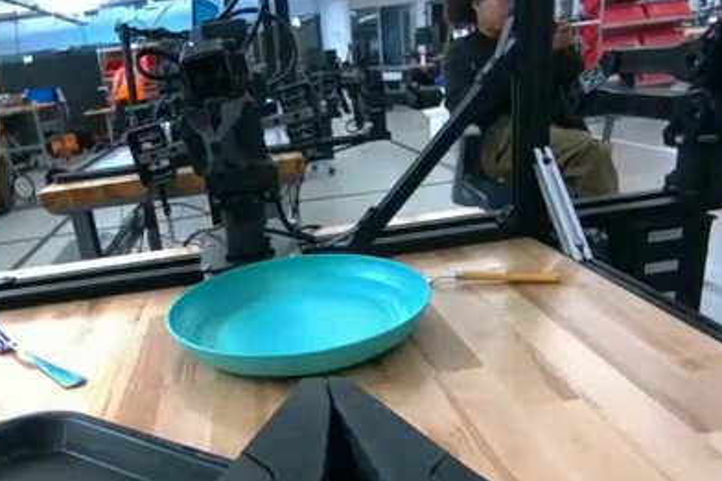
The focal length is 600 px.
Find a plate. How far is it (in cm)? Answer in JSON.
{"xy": [295, 316], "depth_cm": 62.6}
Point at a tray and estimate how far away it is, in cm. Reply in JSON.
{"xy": [128, 474], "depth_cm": 40.5}
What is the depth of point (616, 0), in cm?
482.0
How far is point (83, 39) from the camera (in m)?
5.222
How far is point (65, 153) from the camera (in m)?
5.504
